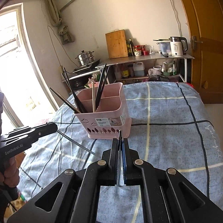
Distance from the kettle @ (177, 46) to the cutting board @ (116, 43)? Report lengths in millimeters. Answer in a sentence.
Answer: The actual distance between the cutting board @ (116, 43) and the kettle @ (177, 46) is close to 881 millimeters.
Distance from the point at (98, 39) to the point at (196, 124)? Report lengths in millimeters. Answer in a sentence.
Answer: The actual distance between the point at (196, 124) and the point at (98, 39) is close to 1739 millimeters.
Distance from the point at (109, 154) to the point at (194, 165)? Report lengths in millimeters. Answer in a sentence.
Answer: The actual distance between the point at (194, 165) and the point at (109, 154) is close to 228 millimeters.
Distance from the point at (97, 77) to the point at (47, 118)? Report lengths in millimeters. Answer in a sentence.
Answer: The actual distance between the point at (47, 118) and the point at (97, 77) is close to 1654 millimeters.
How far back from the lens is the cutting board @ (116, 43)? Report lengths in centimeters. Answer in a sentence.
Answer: Seen from the camera, the cutting board @ (116, 43) lies at a depth of 134.3 centimeters.
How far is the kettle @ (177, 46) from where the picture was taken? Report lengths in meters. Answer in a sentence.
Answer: The camera is separated from the kettle @ (177, 46) by 0.794 meters.
